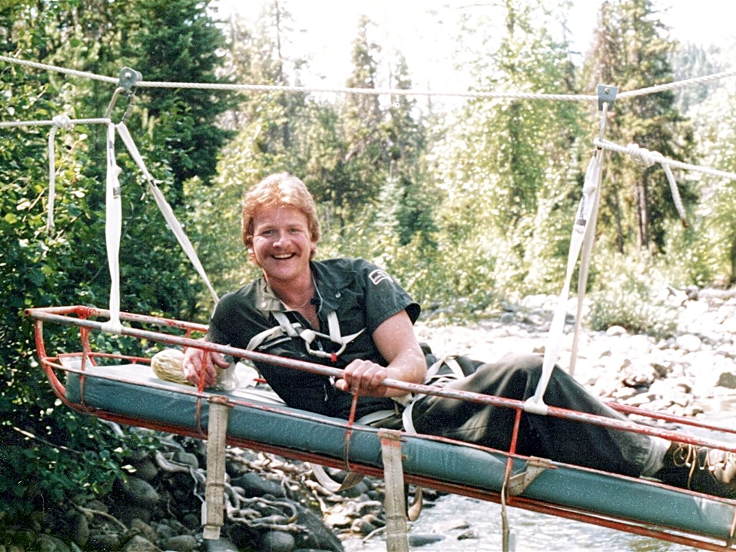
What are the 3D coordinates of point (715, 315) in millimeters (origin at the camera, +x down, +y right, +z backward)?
(697, 6111, -17145)

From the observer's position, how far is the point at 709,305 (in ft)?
59.9

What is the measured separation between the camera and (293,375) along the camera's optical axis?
387 cm

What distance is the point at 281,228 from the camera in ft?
12.8

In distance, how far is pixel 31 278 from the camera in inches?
195

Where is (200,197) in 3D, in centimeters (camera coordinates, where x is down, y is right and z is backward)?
(-78, -168, -978)

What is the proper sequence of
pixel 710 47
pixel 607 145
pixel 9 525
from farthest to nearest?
pixel 710 47, pixel 9 525, pixel 607 145

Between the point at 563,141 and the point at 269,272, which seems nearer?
the point at 269,272

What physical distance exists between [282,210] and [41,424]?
271 centimetres

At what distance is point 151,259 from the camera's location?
22.4 ft

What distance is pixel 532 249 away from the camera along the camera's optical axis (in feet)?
65.0

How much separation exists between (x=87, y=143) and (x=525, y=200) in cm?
1534

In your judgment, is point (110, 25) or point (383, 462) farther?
point (110, 25)

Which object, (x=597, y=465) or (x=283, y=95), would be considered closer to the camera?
(x=597, y=465)

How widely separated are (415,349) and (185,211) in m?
4.53

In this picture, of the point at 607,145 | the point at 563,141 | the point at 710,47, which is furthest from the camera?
the point at 710,47

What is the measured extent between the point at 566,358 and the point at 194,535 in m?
8.38

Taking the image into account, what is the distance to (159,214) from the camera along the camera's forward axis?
6.85m

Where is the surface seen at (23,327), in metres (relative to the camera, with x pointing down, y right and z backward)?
(0.27, -1.82, -5.13)

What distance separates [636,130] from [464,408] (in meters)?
18.2

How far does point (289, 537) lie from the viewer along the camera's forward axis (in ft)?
22.3

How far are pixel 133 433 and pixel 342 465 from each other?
8.92 feet

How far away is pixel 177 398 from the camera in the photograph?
12.2 feet
